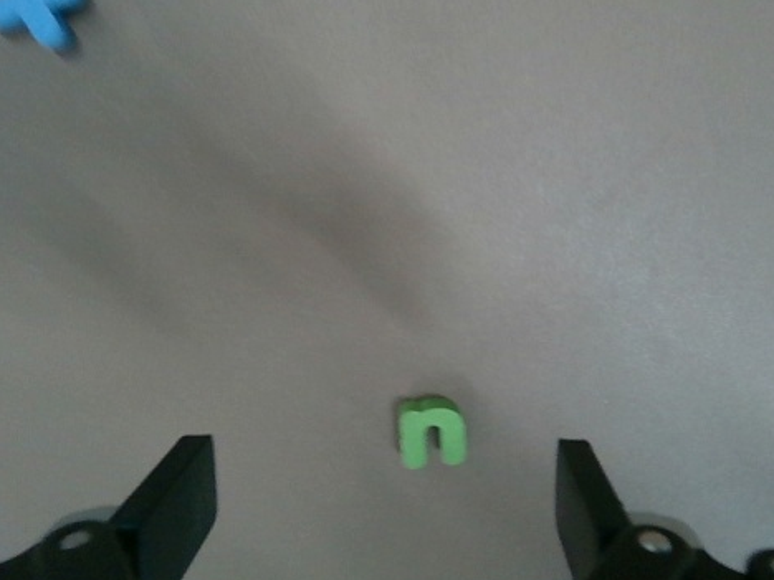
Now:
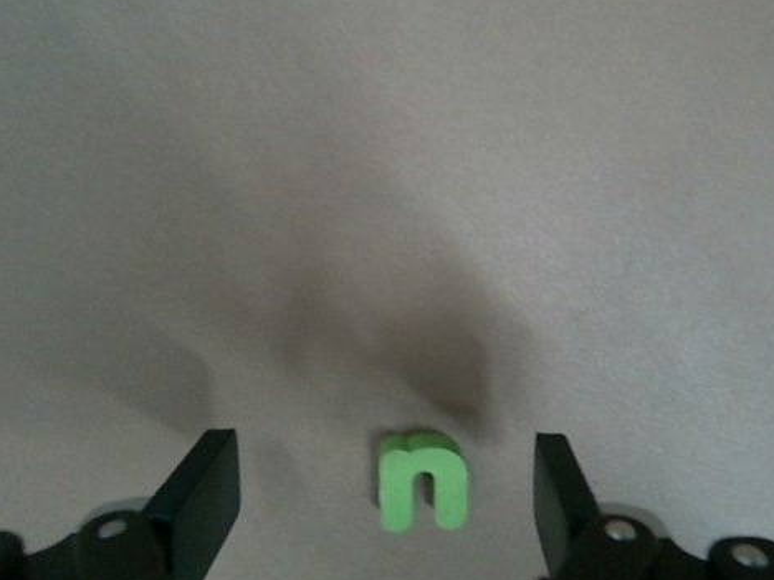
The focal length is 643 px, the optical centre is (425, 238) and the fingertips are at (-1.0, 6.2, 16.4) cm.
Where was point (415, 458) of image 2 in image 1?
[425, 416]
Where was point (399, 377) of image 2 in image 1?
[409, 354]
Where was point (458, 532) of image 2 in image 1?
[460, 467]
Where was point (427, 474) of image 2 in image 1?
[434, 427]
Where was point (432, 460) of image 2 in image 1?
[438, 417]
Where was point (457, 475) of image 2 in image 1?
[457, 426]
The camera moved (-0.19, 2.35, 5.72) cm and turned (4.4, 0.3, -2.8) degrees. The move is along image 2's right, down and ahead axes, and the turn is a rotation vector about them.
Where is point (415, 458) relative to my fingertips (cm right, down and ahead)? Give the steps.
Match in image 1: (425, 416)
Lens distortion: small, but the shift is too small to rely on once the turn is undone
Depth by eye: about 16.5 cm
Right of the camera = (x - centre x) * depth / focal length = (415 - 425) * 16.5 / 643 = -0.3 cm
Down from the camera = (y - centre y) * depth / focal length = (458 - 238) * 16.5 / 643 = 5.6 cm
From the fingertips = (right, down, depth) - fingertips = (-0.3, 5.6, 16.5) - (-1.0, 6.2, 16.4) = (0.7, -0.6, 0.1) cm
Would the fingertips close on that exact spot? yes
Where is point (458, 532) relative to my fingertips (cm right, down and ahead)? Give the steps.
Match in image 1: (460, 467)
Lens distortion: small
Corrected for the turn = (460, 467) rotated by (-4.4, -0.3, 2.8) degrees = (445, 526)
Parallax in x = 445 - 458 = -13 px
Pixels from centre = 445 - 425 = 20 px
Depth = (focal length * move right - pixels from centre * move ahead) / parallax = (643 * (-0.19) - 20 * 5.72) / (-13) = (-122.17 - 114.4) / (-13) = -236.57 / (-13) = 18.2 cm
Right of the camera = (x - centre x) * depth / focal length = (458 - 425) * 18.2 / 643 = 0.9 cm
Down from the camera = (y - centre y) * depth / focal length = (532 - 238) * 18.2 / 643 = 8.3 cm
From the fingertips = (right, down, depth) - fingertips = (0.9, 8.3, 18.2) - (-1.0, 6.2, 16.4) = (1.9, 2.1, 1.8) cm
Would the fingertips close on that exact spot? no
